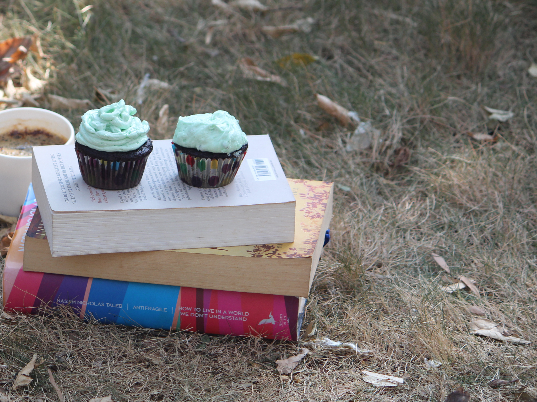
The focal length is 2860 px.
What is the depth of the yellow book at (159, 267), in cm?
222.5
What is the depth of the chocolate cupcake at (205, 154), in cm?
220.7
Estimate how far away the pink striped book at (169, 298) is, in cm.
224.4
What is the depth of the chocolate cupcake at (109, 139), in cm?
220.4
